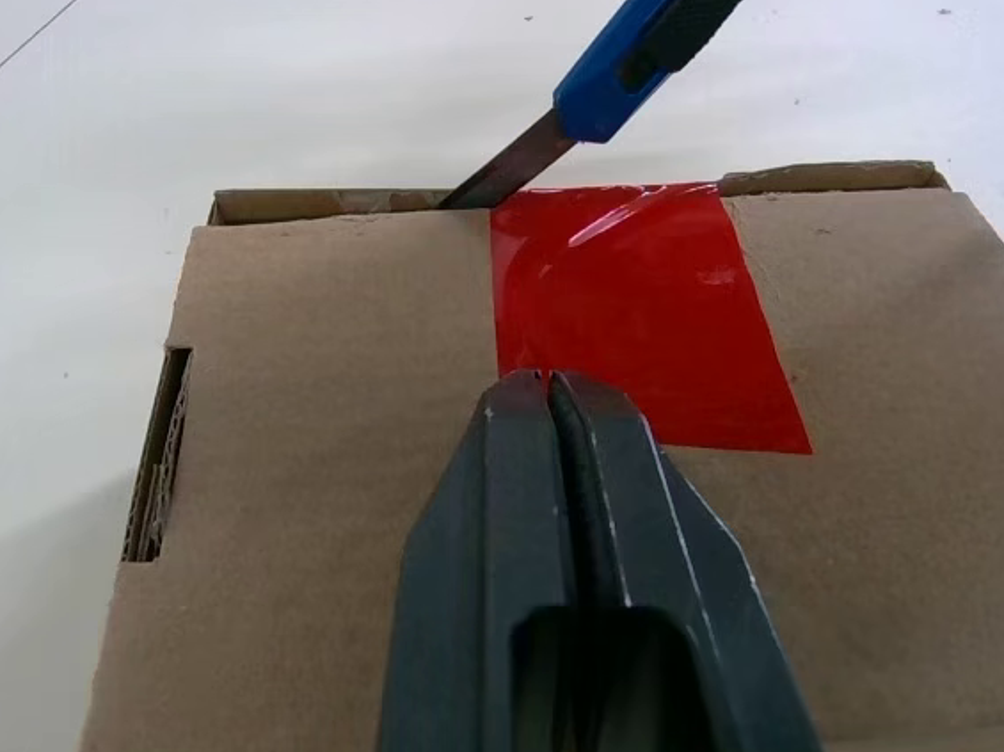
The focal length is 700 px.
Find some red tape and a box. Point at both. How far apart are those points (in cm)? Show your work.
Red tape: at (624, 287), depth ≈ 12.0 cm
Box: at (340, 340), depth ≈ 11.3 cm
Offset in the image plane ≈ 4.8 cm
Depth offset = 12.0 - 11.3 = 0.7 cm
Straight-line distance = sqrt(offset in the image plane^2 + depth offset^2) = sqrt(4.8^2 + 0.7^2) = 4.9 cm
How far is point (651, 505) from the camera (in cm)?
6.4
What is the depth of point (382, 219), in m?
0.129
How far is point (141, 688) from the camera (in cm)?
8.1
